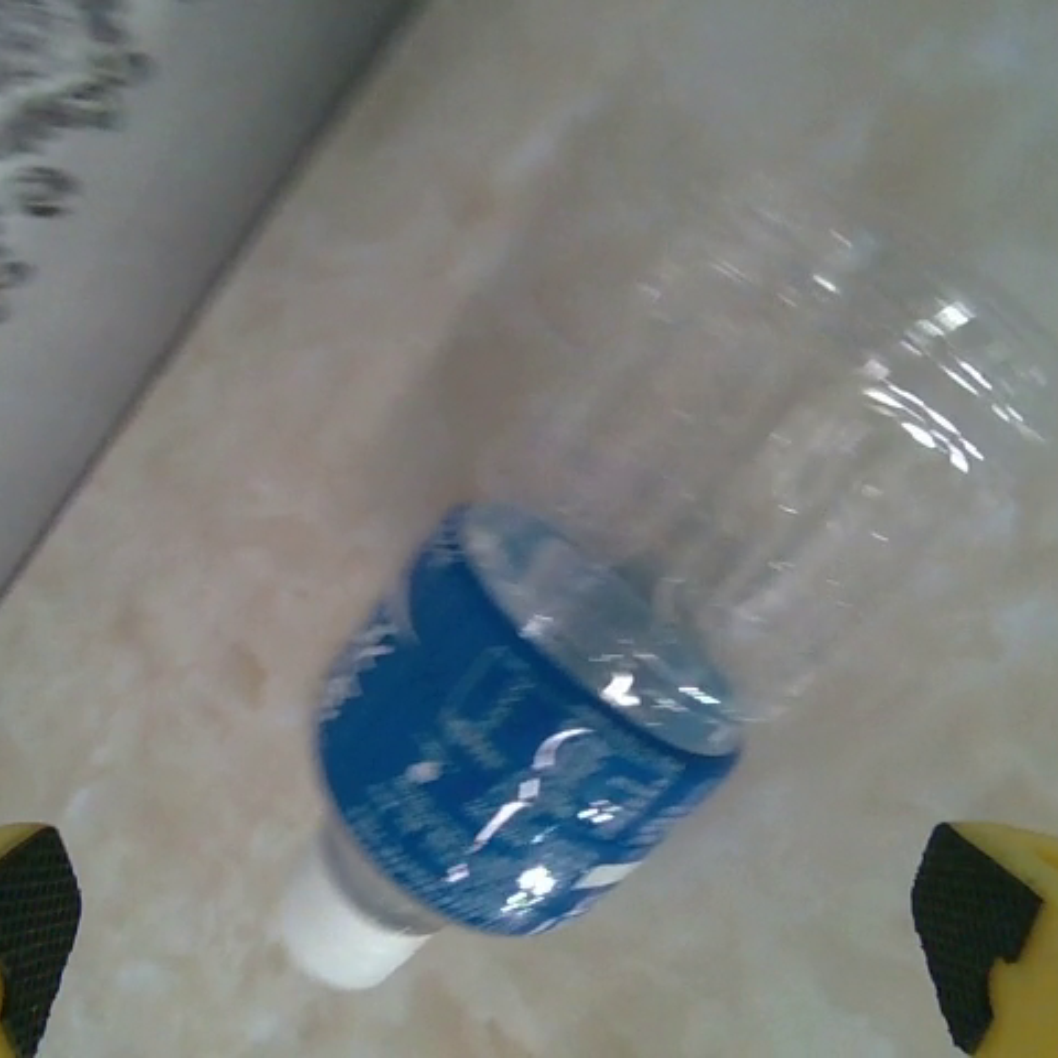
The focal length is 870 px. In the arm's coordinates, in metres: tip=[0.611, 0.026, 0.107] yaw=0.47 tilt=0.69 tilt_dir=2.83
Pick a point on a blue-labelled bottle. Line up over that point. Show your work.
Blue-labelled bottle: at (519, 732)
Going straight down, the gripper lands at: (612, 793)
Offset right in the image ≈ -0.011 m
Offset up in the image ≈ 0.009 m
Image right, in the arm's axes = (cos(yaw), sin(yaw)) = (cos(0.47), sin(0.47)) = (0.892, 0.453)
Image up, in the arm's axes = (-sin(yaw), cos(yaw)) = (-0.453, 0.892)
Move = offset right × image right + offset up × image up = -0.011 × (0.892, 0.453) + 0.009 × (-0.453, 0.892) = (-0.014, 0.003) m
New position = tip + move = (0.611, 0.026) + (-0.014, 0.003) = (0.597, 0.029) m
Length of the move = √((-0.014)² + 0.003²) = 0.014 m
Already lined up (within 0.02 m)? 0.014 < 0.02, so yes
